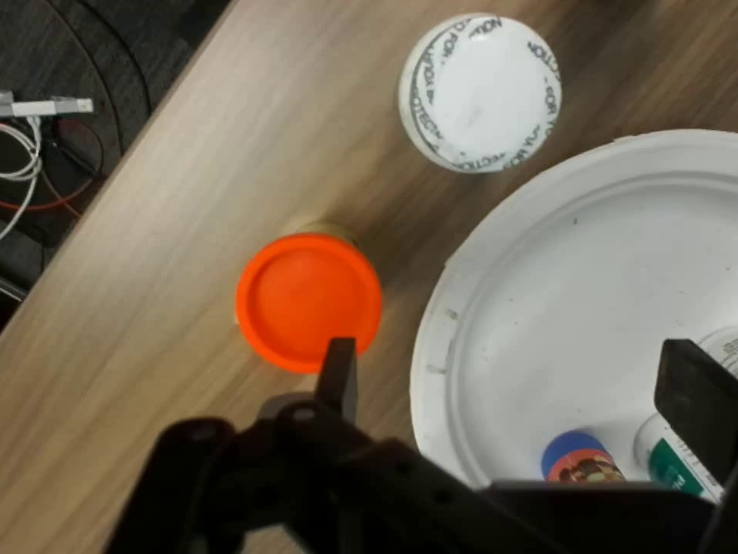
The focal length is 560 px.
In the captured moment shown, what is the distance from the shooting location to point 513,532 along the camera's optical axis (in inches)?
2.91

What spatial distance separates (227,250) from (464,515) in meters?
0.19

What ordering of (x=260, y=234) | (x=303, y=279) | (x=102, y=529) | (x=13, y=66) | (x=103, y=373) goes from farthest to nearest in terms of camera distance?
(x=13, y=66) > (x=102, y=529) > (x=103, y=373) > (x=260, y=234) > (x=303, y=279)

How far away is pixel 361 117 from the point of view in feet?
0.75

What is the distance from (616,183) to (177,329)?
19.9 cm

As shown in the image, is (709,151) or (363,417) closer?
(709,151)

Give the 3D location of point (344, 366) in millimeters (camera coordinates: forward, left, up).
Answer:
(137, 6, -22)

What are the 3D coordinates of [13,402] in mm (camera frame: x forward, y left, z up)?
(275, 166, -59)

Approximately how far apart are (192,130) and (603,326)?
0.648 feet

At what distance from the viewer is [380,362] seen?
0.26 meters

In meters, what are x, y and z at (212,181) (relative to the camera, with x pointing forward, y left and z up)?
(0.240, 0.065, 0.040)

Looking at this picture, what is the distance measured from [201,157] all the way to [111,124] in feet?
3.83

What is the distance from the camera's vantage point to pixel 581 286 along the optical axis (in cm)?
24.7

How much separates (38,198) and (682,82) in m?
1.40

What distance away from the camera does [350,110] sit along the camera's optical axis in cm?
22.9

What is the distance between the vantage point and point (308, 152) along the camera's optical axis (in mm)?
235

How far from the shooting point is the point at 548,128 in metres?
0.15

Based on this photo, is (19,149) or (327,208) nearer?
(327,208)

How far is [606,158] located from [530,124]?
0.259 feet

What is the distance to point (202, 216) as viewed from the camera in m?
0.24

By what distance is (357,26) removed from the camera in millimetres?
220

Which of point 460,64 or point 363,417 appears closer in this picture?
point 460,64

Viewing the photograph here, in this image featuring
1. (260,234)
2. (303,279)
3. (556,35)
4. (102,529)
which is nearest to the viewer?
(303,279)
